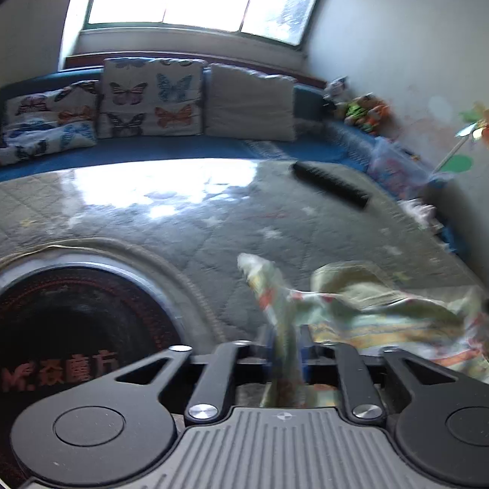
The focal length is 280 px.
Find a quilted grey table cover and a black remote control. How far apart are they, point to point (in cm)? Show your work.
Quilted grey table cover: at (216, 239), depth: about 32.1 cm
Black remote control: at (329, 184), depth: about 51.7 cm
Difference in the image plane: about 20.4 cm
Depth difference = 51.7 - 32.1 = 19.6 cm
Distance = sqrt(difference in the image plane^2 + depth difference^2) = sqrt(20.4^2 + 19.6^2) = 28.3 cm
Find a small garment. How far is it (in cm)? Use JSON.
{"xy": [378, 319], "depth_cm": 26.5}
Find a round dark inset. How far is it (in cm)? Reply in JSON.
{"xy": [68, 338], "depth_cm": 17.7}
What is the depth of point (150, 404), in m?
0.059
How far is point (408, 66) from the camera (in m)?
1.434
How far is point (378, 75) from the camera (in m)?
1.661
